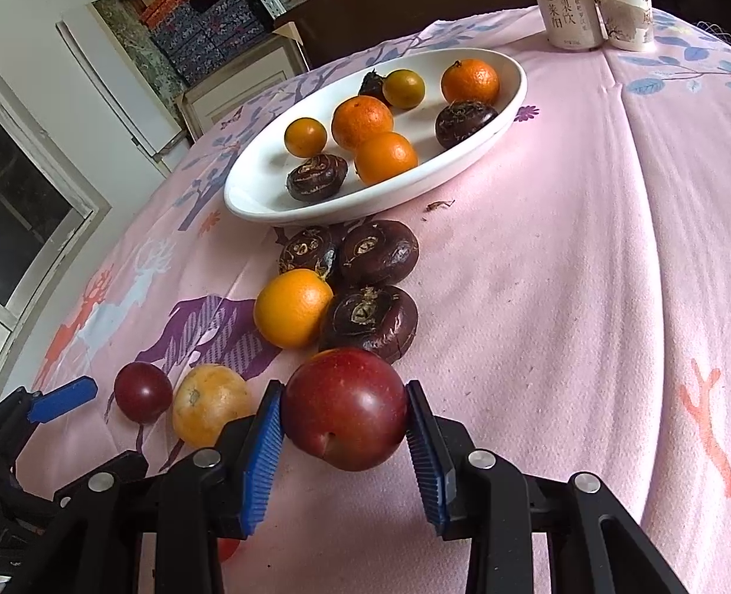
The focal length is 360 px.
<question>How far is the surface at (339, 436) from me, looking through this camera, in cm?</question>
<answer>About 9.7 centimeters from the camera.</answer>
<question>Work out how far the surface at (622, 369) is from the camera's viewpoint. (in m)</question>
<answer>Around 0.105 meters.</answer>
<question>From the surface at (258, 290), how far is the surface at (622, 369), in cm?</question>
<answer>roughly 20.7 centimeters</answer>
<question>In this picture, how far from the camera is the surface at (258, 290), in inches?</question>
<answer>The camera is 9.1 inches from the surface at (258, 290).</answer>
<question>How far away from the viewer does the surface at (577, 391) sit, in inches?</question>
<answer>4.3 inches, roughly.</answer>
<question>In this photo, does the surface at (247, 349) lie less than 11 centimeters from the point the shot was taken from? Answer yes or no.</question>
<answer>No</answer>
